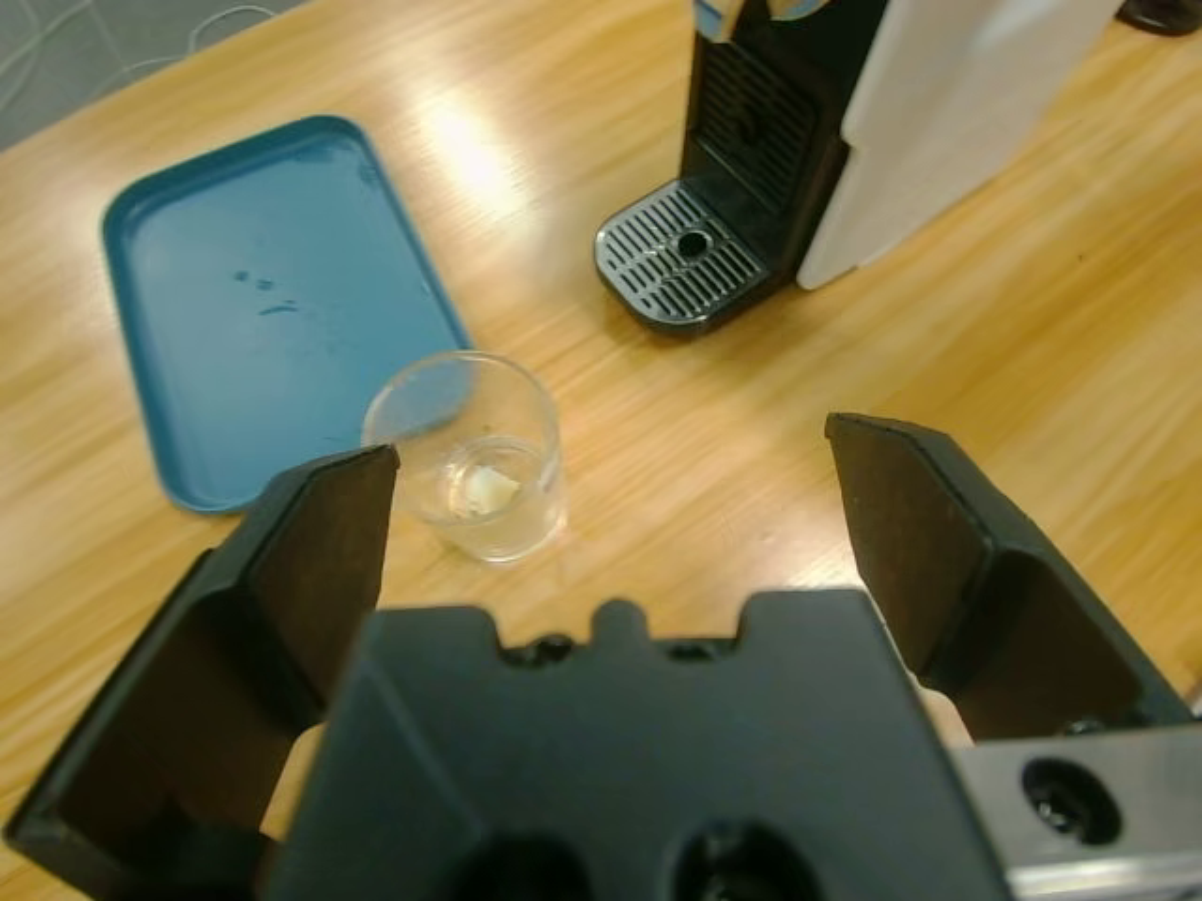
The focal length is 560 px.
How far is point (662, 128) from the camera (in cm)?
36.8
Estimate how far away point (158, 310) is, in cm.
32.0
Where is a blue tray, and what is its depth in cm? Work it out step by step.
Position in the image: (265, 299)
Edge pixels: (133, 373), (413, 233)
Apparent span = sqrt((413 - 133)^2 + (373 - 233)^2) = 313 px
Actual span ≈ 17.2 cm
Distance from the camera = focal length * actual span / apparent span = 560 * 17.2 / 313 = 30.8 cm
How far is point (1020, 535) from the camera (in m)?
0.074
